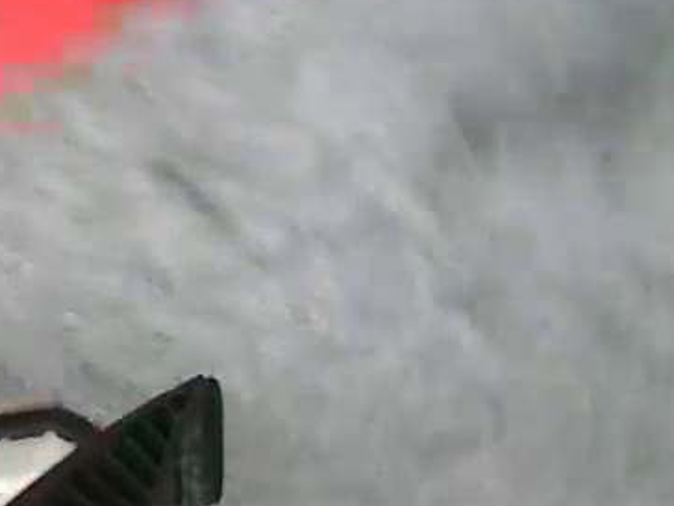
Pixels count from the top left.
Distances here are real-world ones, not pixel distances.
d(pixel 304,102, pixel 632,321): 8.7 cm
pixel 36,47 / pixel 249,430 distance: 11.5 cm
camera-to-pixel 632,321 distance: 18.6 cm
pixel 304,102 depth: 15.8 cm
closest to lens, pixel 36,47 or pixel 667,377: pixel 36,47
